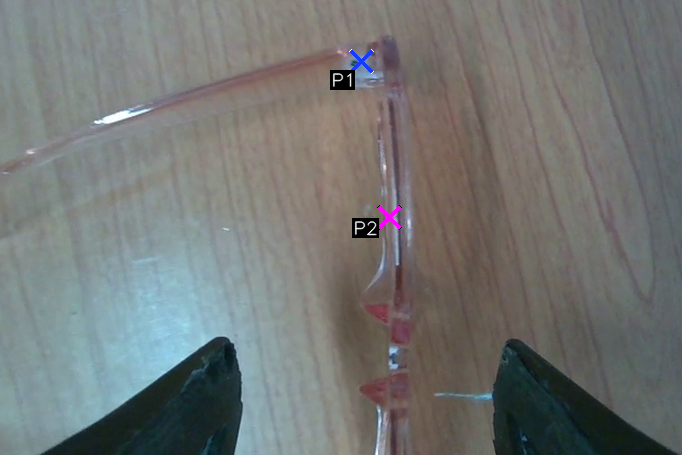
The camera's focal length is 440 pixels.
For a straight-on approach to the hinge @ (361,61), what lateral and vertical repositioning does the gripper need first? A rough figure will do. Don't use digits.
left: two millimetres, up: forty-nine millimetres
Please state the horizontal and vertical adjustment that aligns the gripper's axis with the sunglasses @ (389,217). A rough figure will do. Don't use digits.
right: seven millimetres, up: eight millimetres
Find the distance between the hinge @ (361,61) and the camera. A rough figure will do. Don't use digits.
one hundred thirty-seven millimetres
